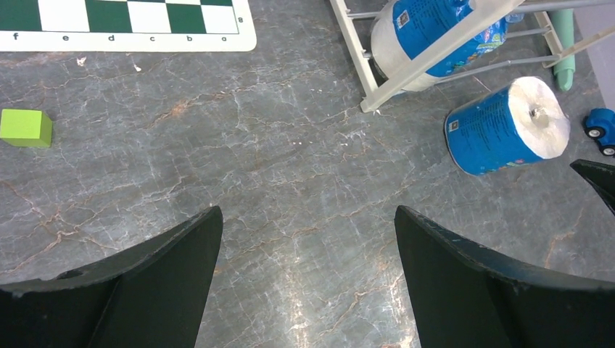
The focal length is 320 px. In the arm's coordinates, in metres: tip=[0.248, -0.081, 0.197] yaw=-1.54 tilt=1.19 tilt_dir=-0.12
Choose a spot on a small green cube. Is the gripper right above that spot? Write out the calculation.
Small green cube: pixel (26, 125)
Where the gripper would land: (245, 241)
Offset right in the picture ≈ -0.184 m
Offset up in the picture ≈ 0.086 m
Picture right, in the arm's axes = (cos(yaw), sin(yaw)) = (cos(-1.54), sin(-1.54)) = (0.031, -1.000)
Picture up, in the arm's axes = (-sin(yaw), cos(yaw)) = (1.000, 0.031)
Move = offset right · picture right + offset up · picture up = -0.184 · (0.031, -1.000) + 0.086 · (1.000, 0.031) = (0.080, 0.187) m
Target = tip + move = (0.248, -0.081) + (0.080, 0.187) = (0.328, 0.106) m
Length of the move = √(0.080² + 0.187²) = 0.203 m
Lined up (within 0.02 m)? 0.203 ≥ 0.02, so no
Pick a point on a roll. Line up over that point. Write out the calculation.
Roll: pixel (507, 130)
Where the gripper would land: (245, 241)
Offset right in the picture ≈ 0.287 m
Offset up in the picture ≈ 0.129 m
Picture right, in the arm's axes = (cos(yaw), sin(yaw)) = (cos(-1.54), sin(-1.54)) = (0.031, -1.000)
Picture up, in the arm's axes = (-sin(yaw), cos(yaw)) = (1.000, 0.031)
Move = offset right · picture right + offset up · picture up = 0.287 · (0.031, -1.000) + 0.129 · (1.000, 0.031) = (0.138, -0.283) m
Target = tip + move = (0.248, -0.081) + (0.138, -0.283) = (0.386, -0.364) m
Length of the move = √(0.138² + (-0.283)²) = 0.315 m
Lined up to begin with (within 0.02 m)? 0.315 ≥ 0.02, so no
